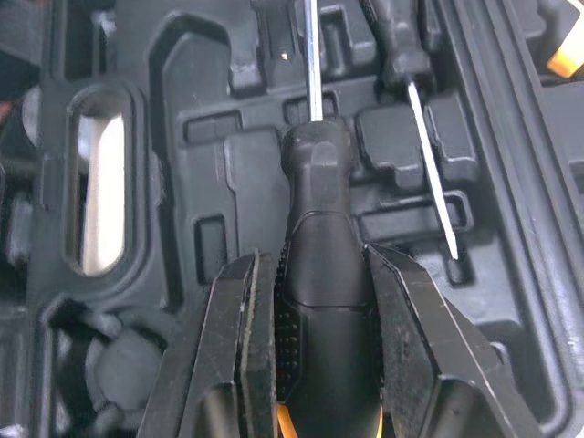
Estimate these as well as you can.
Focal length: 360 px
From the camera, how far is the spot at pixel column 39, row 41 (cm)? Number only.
16.6
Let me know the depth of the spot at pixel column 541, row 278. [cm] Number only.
11.7
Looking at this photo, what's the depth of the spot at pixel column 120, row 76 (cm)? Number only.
16.3
